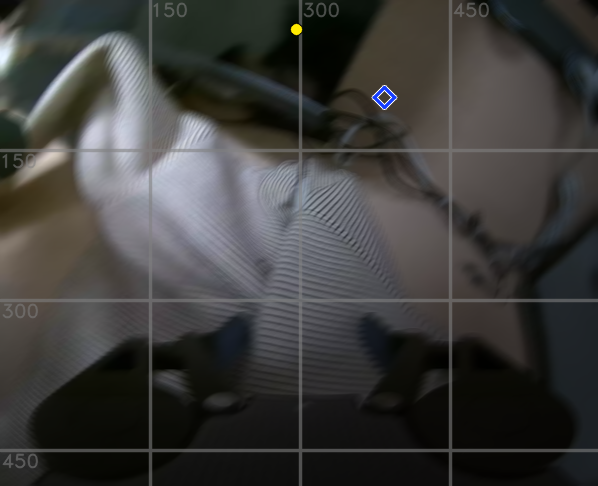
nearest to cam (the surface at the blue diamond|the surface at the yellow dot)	The surface at the yellow dot.
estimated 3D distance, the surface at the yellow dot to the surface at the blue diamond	22.2cm.
